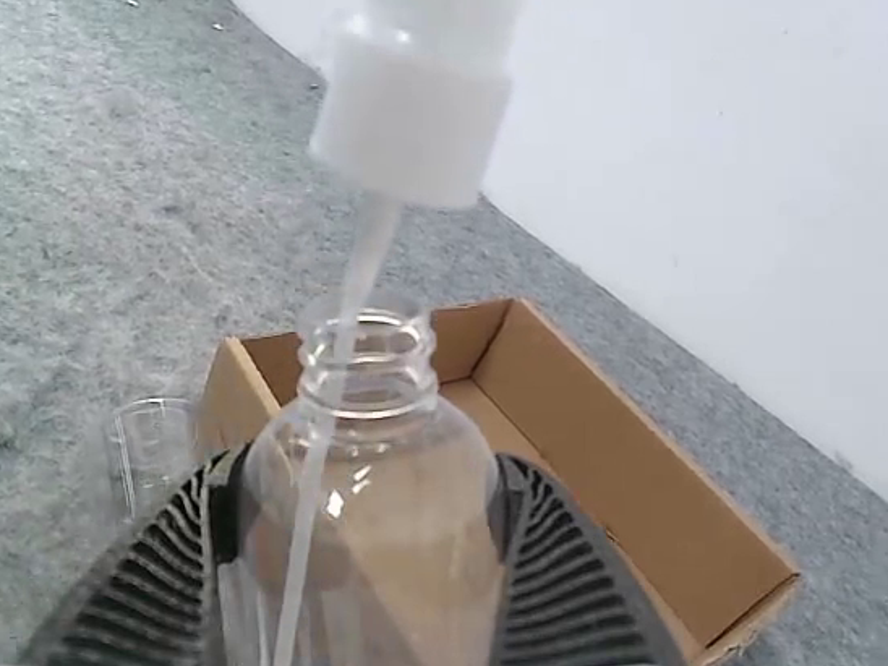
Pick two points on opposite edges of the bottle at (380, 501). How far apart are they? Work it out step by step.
Physical span ≈ 4.1 cm
Endpoints: (240, 501), (496, 501)
Span in pixels = 496 − 240 = 256 px
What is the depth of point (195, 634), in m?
0.089
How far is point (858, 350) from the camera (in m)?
0.411
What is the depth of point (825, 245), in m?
0.402
